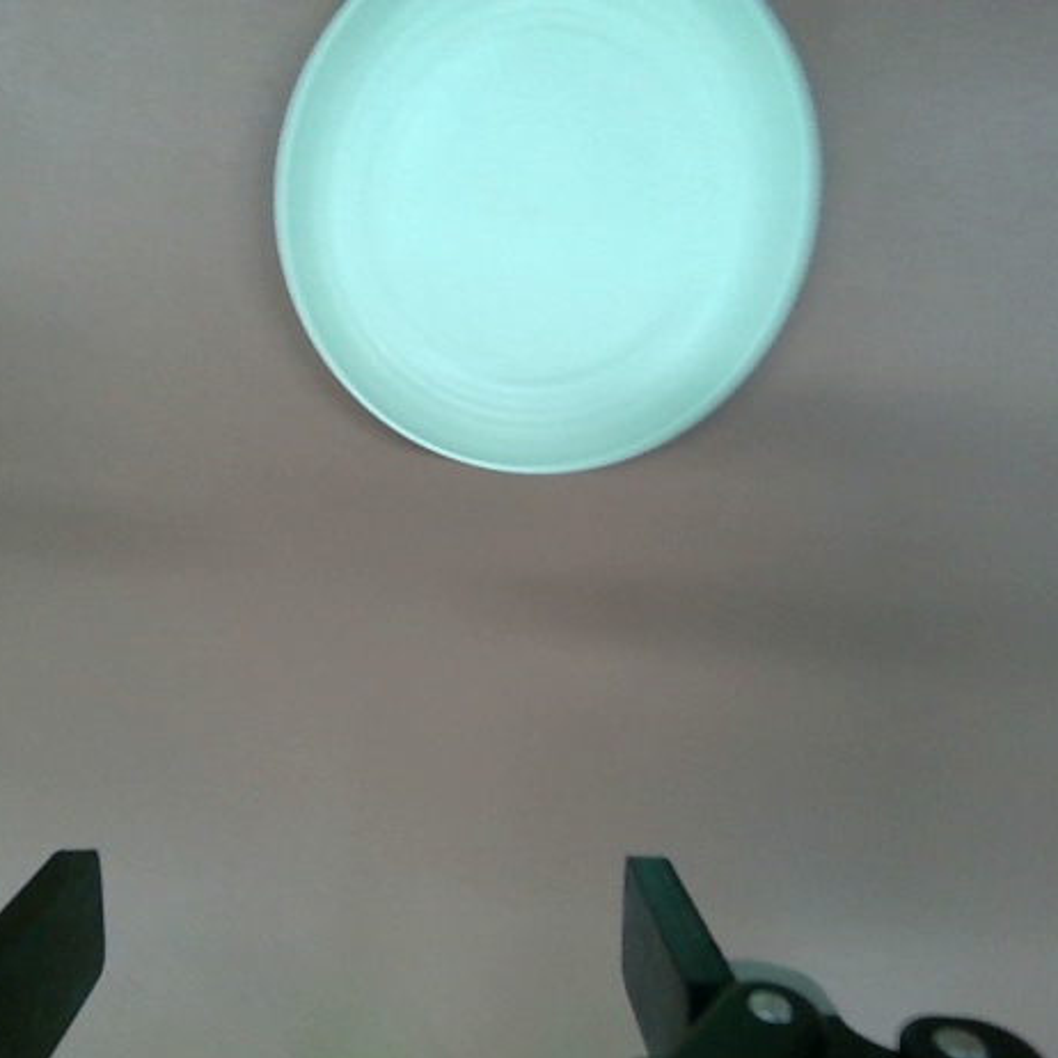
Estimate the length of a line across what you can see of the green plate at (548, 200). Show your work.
Real size: about 23.4 cm
Edge pixels: (278, 235), (814, 235)
Size in pixels = 814 - 278 = 536 px
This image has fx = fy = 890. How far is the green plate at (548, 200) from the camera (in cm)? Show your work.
Depth = focal length * real size / size in pixels = 890 * 23.4 / 536 = 38.9 cm
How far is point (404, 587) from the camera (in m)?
0.47
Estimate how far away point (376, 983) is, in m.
0.57
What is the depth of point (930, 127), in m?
0.38
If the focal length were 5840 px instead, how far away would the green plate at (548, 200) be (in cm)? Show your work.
Depth = focal length * real size / size in pixels = 5840 * 23.4 / 536 = 255.0 cm
